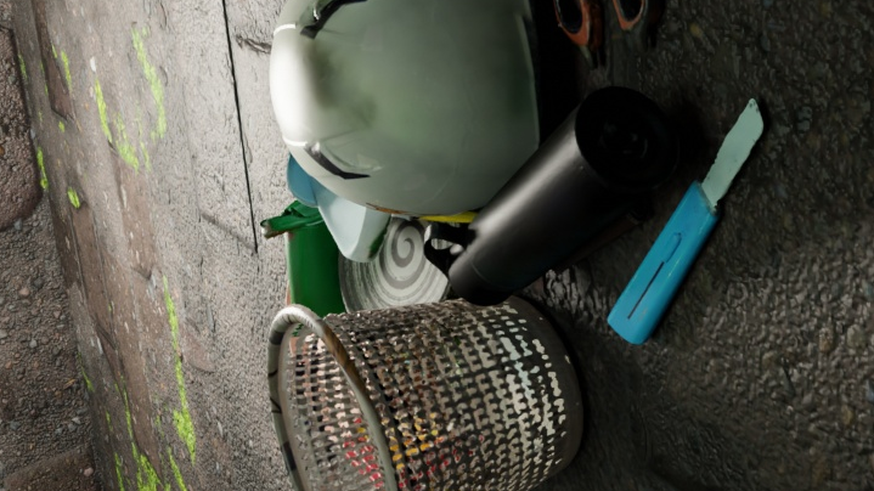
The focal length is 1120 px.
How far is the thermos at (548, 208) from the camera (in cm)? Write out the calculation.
Edge pixels: (656, 104), (472, 304)
Actual size across the line of sight: about 18.2 cm
Apparent size = sqrt((656 - 472)^2 + (304 - 104)^2) = 272 px
Distance from the camera = focal length * actual size / apparent size = 1120 * 18.2 / 272 = 74.9 cm
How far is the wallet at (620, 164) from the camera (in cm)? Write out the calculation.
Edge pixels: (600, 89), (578, 262)
Actual size across the line of sight: about 12.4 cm
Apparent size = sqrt((600 - 578)^2 + (262 - 89)^2) = 174 px
Distance from the camera = focal length * actual size / apparent size = 1120 * 12.4 / 174 = 79.8 cm
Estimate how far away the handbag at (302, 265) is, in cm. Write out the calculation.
Edge pixels: (289, 204), (330, 313)
Actual size across the line of sight: about 11.6 cm
Apparent size = sqrt((330 - 289)^2 + (313 - 204)^2) = 116 px
Distance from the camera = focal length * actual size / apparent size = 1120 * 11.6 / 116 = 112.0 cm
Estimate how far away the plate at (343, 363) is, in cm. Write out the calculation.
Edge pixels: (273, 322), (387, 447)
Actual size across the line of sight: about 19.1 cm
Apparent size = sqrt((387 - 273)^2 + (447 - 322)^2) = 169 px
Distance from the camera = focal length * actual size / apparent size = 1120 * 19.1 / 169 = 126.6 cm
